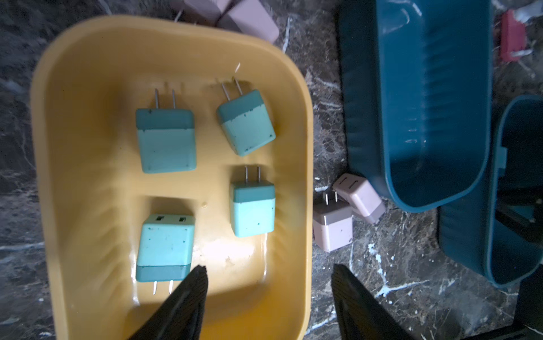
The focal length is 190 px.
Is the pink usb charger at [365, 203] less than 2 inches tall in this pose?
yep

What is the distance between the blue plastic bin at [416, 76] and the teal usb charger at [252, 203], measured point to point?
~11.1 inches

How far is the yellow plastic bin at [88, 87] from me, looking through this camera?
~5.1 inches

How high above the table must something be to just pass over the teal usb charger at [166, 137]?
~1.1 inches

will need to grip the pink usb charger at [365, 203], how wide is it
~1.2 inches

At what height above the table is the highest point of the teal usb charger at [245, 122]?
~1.0 inches

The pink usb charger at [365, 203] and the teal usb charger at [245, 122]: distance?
~5.9 inches

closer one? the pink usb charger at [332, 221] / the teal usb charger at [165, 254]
the teal usb charger

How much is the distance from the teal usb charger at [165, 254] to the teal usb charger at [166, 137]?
~3.4 inches

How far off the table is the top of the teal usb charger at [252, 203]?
~1.1 inches

